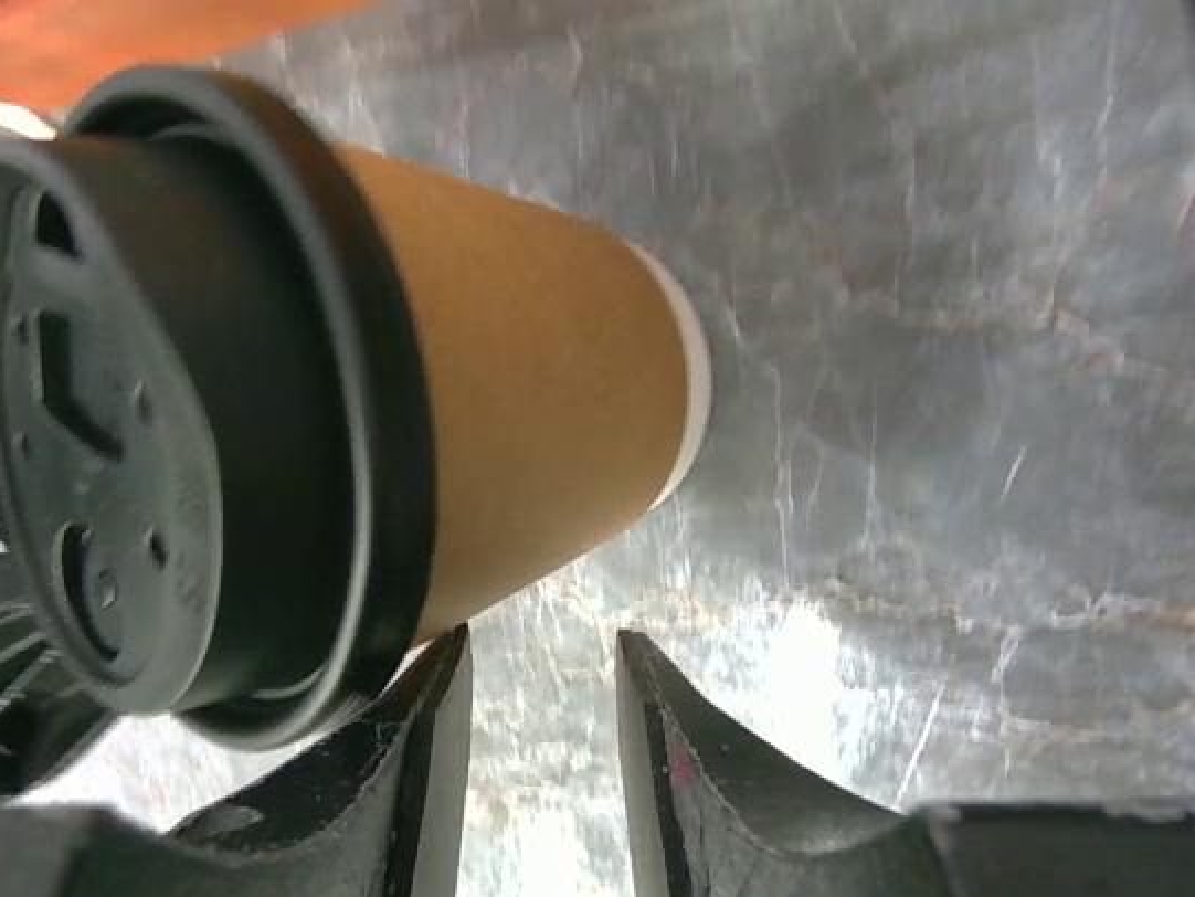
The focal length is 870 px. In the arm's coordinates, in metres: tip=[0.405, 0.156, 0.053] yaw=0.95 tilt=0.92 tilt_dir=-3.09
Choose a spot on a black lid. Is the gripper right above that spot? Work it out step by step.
Black lid: pixel (193, 363)
Spot straight below the gripper: (672, 600)
Error right in the picture ≈ 0.012 m (measured in the arm's xy plane; from this camera angle, the point appears left of the landing spot)
Error up in the picture ≈ 0.049 m
Picture right, in the arm's axes = (cos(yaw), sin(yaw)) = (cos(0.95), sin(0.95)) = (0.582, 0.813)
Picture up, in the arm's axes = (-sin(yaw), cos(yaw)) = (-0.813, 0.582)
Move = error right × picture right + error up × picture up = 0.012 × (0.582, 0.813) + 0.049 × (-0.813, 0.582) = (-0.033, 0.038) m
New position = tip + move = (0.405, 0.156) + (-0.033, 0.038) = (0.372, 0.194) m
Distance to move = √((-0.033)² + 0.038²) = 0.050 m
Lined up (within 0.02 m)? 0.050 ≥ 0.02, so no
